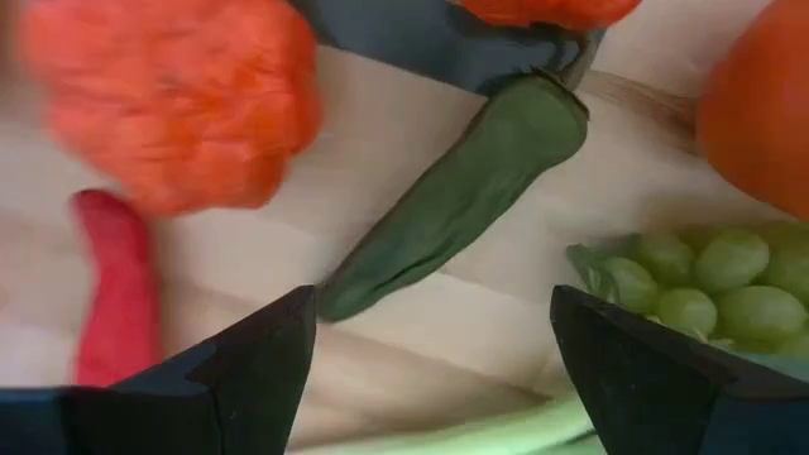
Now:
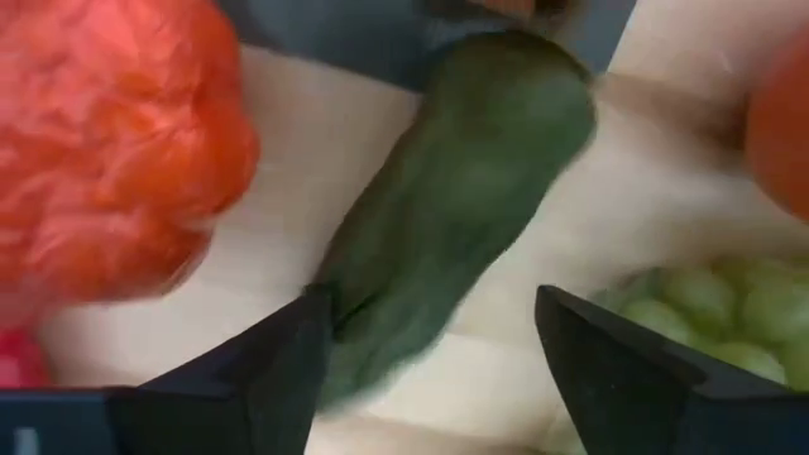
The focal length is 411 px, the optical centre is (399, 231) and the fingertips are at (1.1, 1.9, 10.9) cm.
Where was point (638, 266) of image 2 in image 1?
[618, 231]
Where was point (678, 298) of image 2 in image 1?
[646, 257]
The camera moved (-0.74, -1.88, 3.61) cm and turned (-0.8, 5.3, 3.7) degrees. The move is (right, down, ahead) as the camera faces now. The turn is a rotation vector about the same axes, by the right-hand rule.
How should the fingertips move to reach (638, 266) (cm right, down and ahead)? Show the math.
In image 1: (618, 231)
Lens distortion: small
Corrected for the turn = (618, 231) rotated by (0.8, -5.3, -3.7) degrees = (571, 213)
Shift in x = 571 - 638 = -67 px
Pixels from centre = 571 - 399 = 172 px
Depth = (focal length * move right - pixels from centre * move ahead) / shift = (411 * (-0.74) - 172 * 3.61) / (-67) = (-304.14 - 620.92) / (-67) = -925.06 / (-67) = 13.8 cm
Right of the camera = (x - centre x) * depth / focal length = (638 - 399) * 13.8 / 411 = 8.0 cm
Down from the camera = (y - centre y) * depth / focal length = (266 - 231) * 13.8 / 411 = 1.2 cm
From the fingertips = (right, down, depth) - fingertips = (8.0, 1.2, 13.8) - (1.1, 1.9, 10.9) = (6.9, -0.7, 2.9) cm
Is that point where the fingertips would close? no
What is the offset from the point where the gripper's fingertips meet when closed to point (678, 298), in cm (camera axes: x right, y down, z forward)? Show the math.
In image 1: (646, 257)
Lens distortion: small
Corrected for the turn = (646, 257) rotated by (0.8, -5.3, -3.7) degrees = (598, 236)
Shift in x = 598 - 678 = -80 px
Pixels from centre = 598 - 399 = 199 px
Depth = (focal length * move right - pixels from centre * move ahead) / shift = (411 * (-0.74) - 199 * 3.61) / (-80) = (-304.14 - 718.39) / (-80) = -1022.53 / (-80) = 12.8 cm
Right of the camera = (x - centre x) * depth / focal length = (678 - 399) * 12.8 / 411 = 8.7 cm
Down from the camera = (y - centre y) * depth / focal length = (298 - 231) * 12.8 / 411 = 2.1 cm
From the fingertips = (right, down, depth) - fingertips = (8.7, 2.1, 12.8) - (1.1, 1.9, 10.9) = (7.6, 0.2, 1.9) cm
Is that point where the fingertips would close? no
